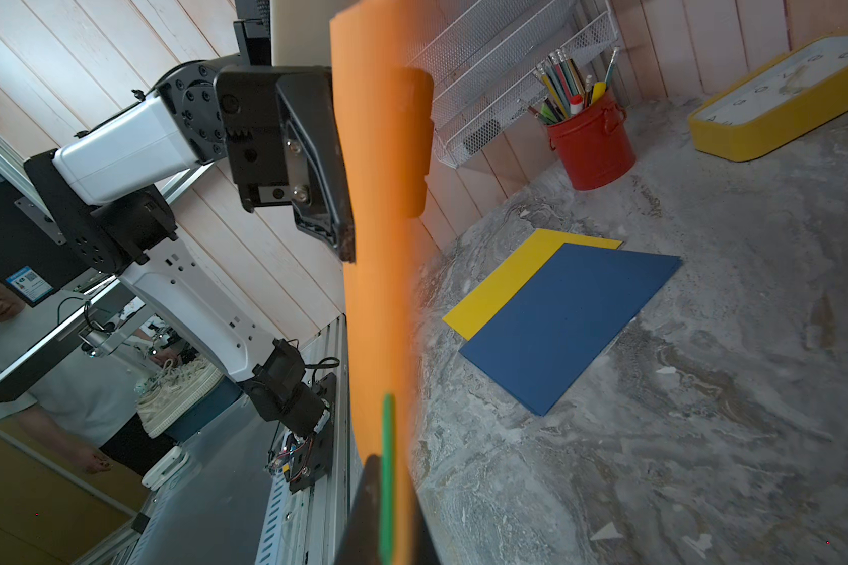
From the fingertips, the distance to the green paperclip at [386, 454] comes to 2 cm.
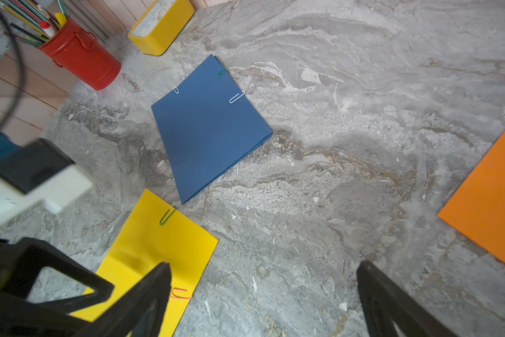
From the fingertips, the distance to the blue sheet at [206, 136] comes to 24 cm.
